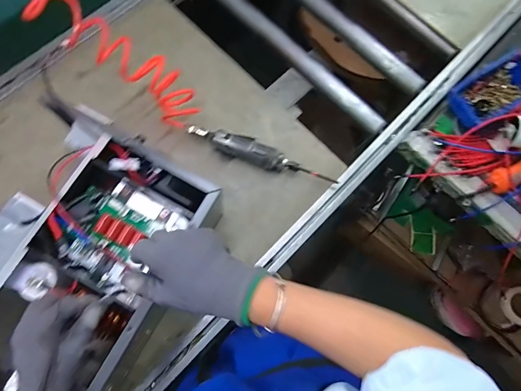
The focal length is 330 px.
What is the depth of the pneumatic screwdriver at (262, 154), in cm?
66.1
